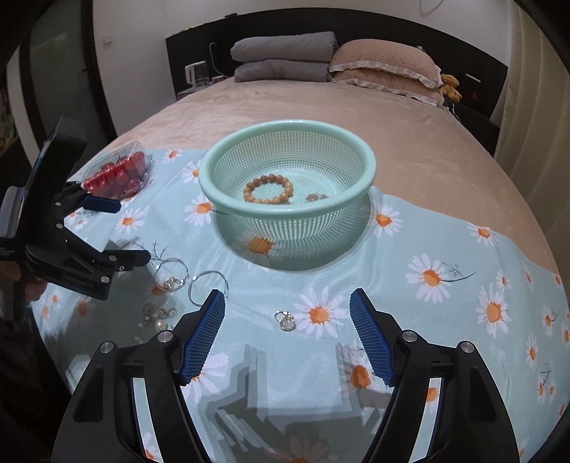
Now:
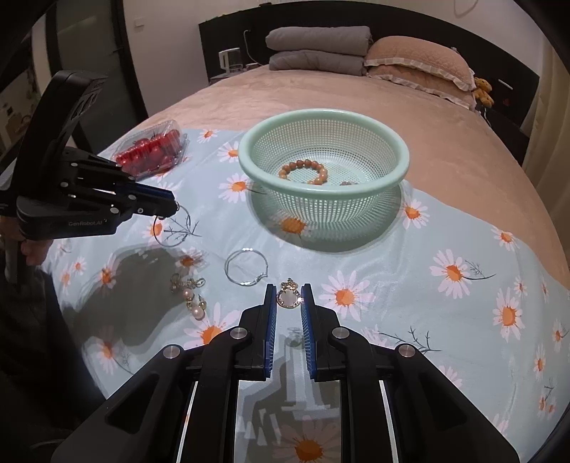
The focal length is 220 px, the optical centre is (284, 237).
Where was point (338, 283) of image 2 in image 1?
[311, 301]
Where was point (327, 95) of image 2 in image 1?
[292, 104]
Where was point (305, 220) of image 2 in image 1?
[272, 239]
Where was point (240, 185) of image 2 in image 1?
[205, 207]
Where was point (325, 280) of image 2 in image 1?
[297, 299]
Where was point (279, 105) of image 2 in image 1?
[244, 119]
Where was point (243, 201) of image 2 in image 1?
[209, 223]
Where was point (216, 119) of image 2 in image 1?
[181, 138]
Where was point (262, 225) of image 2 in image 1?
[228, 247]
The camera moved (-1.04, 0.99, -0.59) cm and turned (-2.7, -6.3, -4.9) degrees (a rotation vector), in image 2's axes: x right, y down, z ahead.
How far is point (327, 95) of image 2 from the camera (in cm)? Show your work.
Match in image 1: (292, 104)
Lens distortion: too large to triangulate
Depth ≈ 59.8 cm
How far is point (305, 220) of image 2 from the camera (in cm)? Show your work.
Match in image 1: (272, 239)
Lens distortion: small
With the camera's turn undone = (272, 239) rotated by (2.7, 6.3, 4.9) degrees = (297, 229)
Parallax in y = 229 − 220 = 9 px, too small to triangulate
Depth ≈ 26.2 cm
